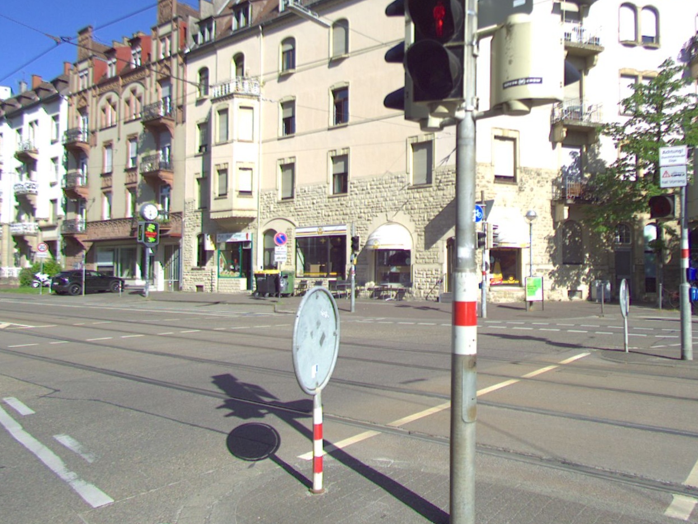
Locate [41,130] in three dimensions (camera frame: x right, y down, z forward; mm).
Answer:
(-26527, -11073, 50255)

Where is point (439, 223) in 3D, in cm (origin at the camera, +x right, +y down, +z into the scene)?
(402, -166, 2444)

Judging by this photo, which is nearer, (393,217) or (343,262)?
(393,217)

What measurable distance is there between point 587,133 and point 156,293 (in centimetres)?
2858

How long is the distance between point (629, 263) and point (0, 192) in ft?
184

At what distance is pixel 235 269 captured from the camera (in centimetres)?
3370

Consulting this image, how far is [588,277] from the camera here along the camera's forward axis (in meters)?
24.9

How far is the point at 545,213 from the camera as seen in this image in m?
24.5

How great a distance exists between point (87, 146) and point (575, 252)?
3781 centimetres

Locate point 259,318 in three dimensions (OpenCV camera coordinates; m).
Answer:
(-3.17, 1.97, 20.45)

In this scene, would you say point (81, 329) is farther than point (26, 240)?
No

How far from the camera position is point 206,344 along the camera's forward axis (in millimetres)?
11614

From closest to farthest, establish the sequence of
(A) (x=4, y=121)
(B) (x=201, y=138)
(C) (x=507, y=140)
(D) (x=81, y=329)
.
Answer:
(D) (x=81, y=329) → (C) (x=507, y=140) → (B) (x=201, y=138) → (A) (x=4, y=121)

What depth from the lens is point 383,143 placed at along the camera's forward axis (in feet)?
87.2

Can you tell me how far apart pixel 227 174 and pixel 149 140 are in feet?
35.5

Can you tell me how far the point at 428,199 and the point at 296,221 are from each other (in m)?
8.44

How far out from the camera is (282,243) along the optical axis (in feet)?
84.4

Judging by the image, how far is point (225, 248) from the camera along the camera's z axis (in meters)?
35.0

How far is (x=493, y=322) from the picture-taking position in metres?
17.6

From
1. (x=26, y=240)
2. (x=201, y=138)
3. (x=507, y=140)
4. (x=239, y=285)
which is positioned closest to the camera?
(x=507, y=140)

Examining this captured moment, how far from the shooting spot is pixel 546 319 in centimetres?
1833

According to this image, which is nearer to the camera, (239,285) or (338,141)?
(338,141)

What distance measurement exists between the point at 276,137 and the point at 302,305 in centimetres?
1090
